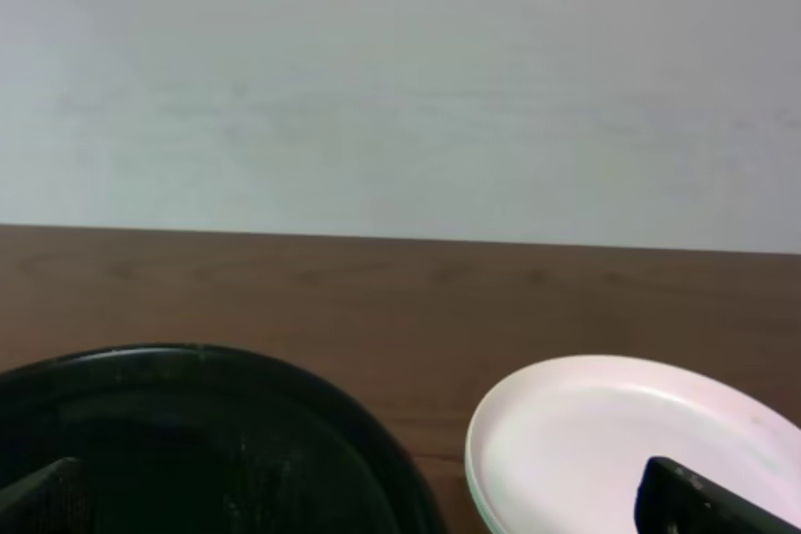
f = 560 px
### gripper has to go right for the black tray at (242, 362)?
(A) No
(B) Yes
A

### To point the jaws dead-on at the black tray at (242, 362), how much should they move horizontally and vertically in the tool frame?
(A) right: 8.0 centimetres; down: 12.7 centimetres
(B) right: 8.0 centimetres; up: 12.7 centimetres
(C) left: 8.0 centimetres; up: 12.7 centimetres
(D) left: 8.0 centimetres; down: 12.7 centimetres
D

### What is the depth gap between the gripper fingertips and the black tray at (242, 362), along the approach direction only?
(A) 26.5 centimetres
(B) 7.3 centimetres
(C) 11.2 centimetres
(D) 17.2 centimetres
A

